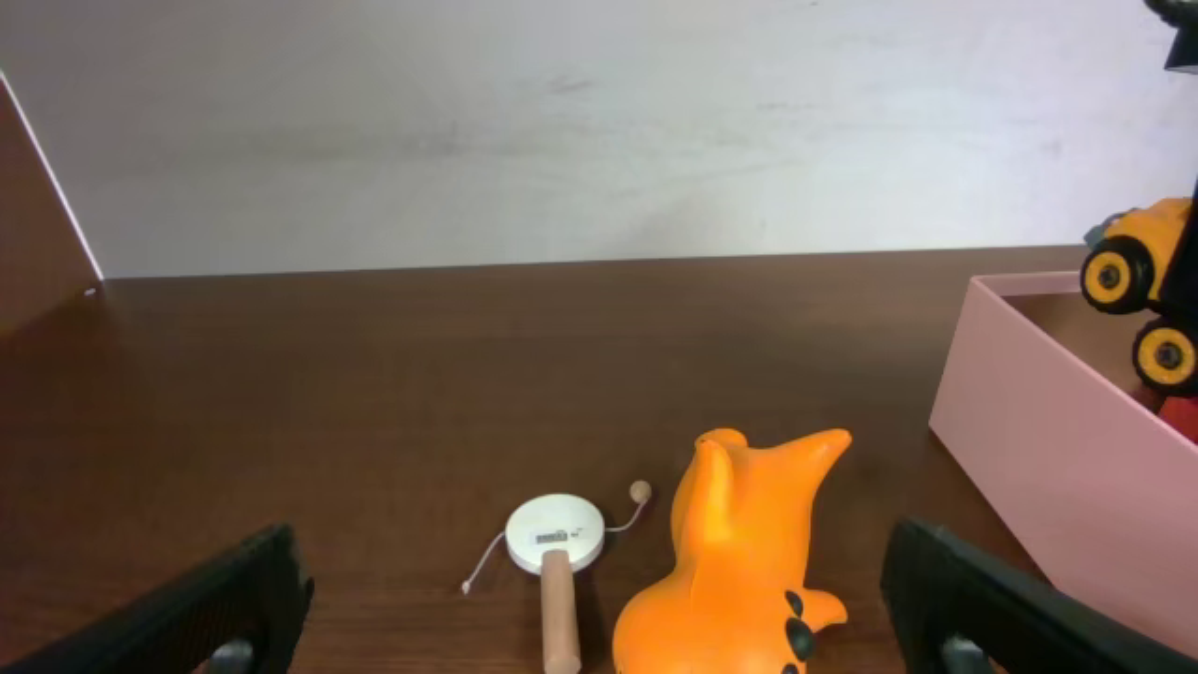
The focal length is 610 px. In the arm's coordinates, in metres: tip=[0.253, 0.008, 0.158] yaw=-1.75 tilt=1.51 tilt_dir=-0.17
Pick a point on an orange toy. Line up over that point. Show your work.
Orange toy: at (730, 616)
Spot straight below the gripper: below the image
Error right in the image: about 0.041 m
Error up in the image: about 0.066 m
Image right, in the arm's axes = (cos(yaw), sin(yaw)) = (cos(-1.75), sin(-1.75)) = (-0.178, -0.984)
Image up, in the arm's axes = (-sin(yaw), cos(yaw)) = (0.984, -0.178)
Move = error right * image right + error up * image up = 0.041 * (-0.178, -0.984) + 0.066 * (0.984, -0.178) = (0.058, -0.052) m
New position = tip + move = (0.253, 0.008) + (0.058, -0.052) = (0.311, -0.044) m
Length of the move = sqrt(0.058^2 + (-0.052)^2) = 0.078 m
Lined up before the move (within 0.02 m)? 0.078 >= 0.02, so no
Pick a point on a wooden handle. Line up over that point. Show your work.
Wooden handle: at (558, 616)
Spot straight below the gripper: below the image
Error right in the image: about -0.023 m
Error up in the image: about 0.099 m
Image right, in the arm's axes = (cos(yaw), sin(yaw)) = (cos(-1.75), sin(-1.75)) = (-0.178, -0.984)
Image up, in the arm's axes = (-sin(yaw), cos(yaw)) = (0.984, -0.178)
Move = error right * image right + error up * image up = -0.023 * (-0.178, -0.984) + 0.099 * (0.984, -0.178) = (0.102, 0.005) m
New position = tip + move = (0.253, 0.008) + (0.102, 0.005) = (0.355, 0.013) m
Length of the move = sqrt(0.102^2 + 0.005^2) = 0.102 m
Lined up before the move (within 0.02 m)? 0.102 >= 0.02, so no
